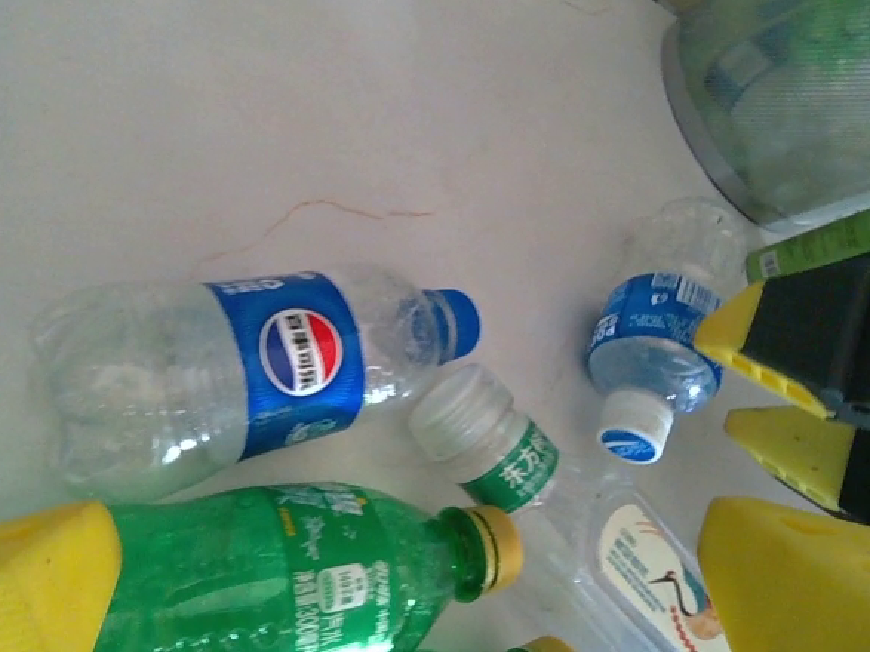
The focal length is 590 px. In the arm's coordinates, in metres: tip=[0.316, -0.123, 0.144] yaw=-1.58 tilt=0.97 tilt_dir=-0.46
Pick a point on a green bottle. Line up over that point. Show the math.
Green bottle: pixel (309, 583)
Spot straight below the gripper: (256, 537)
Offset right in the image ≈ 0.013 m
Offset up in the image ≈ -0.011 m
Image right, in the arm's axes = (cos(yaw), sin(yaw)) = (cos(-1.58), sin(-1.58)) = (-0.009, -1.000)
Image up, in the arm's axes = (-sin(yaw), cos(yaw)) = (1.000, -0.009)
Move = offset right × image right + offset up × image up = 0.013 × (-0.009, -1.000) + (-0.011) × (1.000, -0.009) = (-0.011, -0.013) m
Target = tip + move = (0.316, -0.123) + (-0.011, -0.013) = (0.305, -0.136) m
Distance to move = √((-0.011)² + (-0.013)²) = 0.017 m
Lined up to begin with (within 0.02 m)? 0.017 < 0.02, so yes
